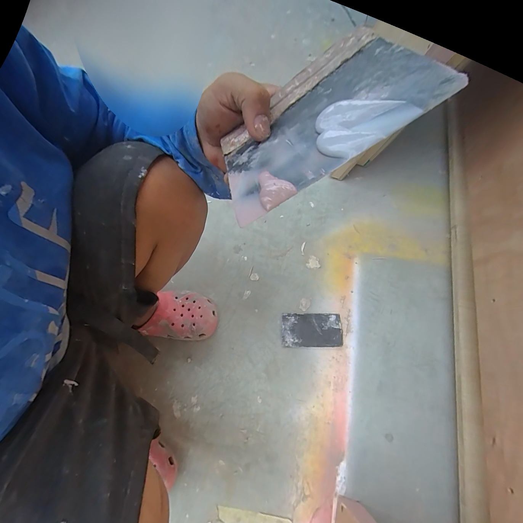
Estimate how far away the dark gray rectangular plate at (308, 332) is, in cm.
57.7
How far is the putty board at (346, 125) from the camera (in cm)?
16.5
